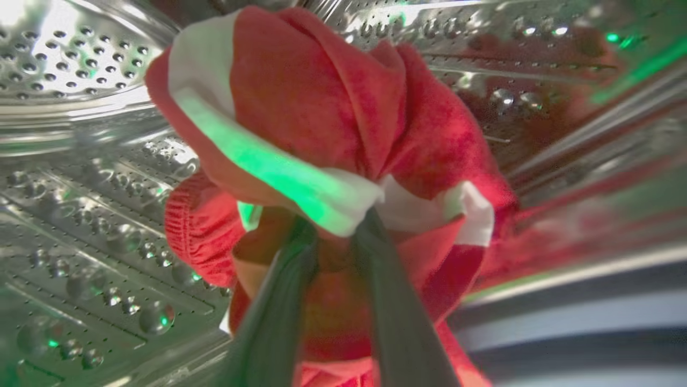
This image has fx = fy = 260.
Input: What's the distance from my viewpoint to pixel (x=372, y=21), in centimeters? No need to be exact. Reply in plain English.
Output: Pixel (x=372, y=21) sits 27 centimeters from the camera.
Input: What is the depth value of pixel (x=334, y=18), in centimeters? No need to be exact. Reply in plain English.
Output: The camera sees pixel (x=334, y=18) at a depth of 28 centimeters.
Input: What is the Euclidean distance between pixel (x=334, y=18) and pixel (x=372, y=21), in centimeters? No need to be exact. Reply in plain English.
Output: Pixel (x=334, y=18) and pixel (x=372, y=21) sit about 4 centimeters from each other.
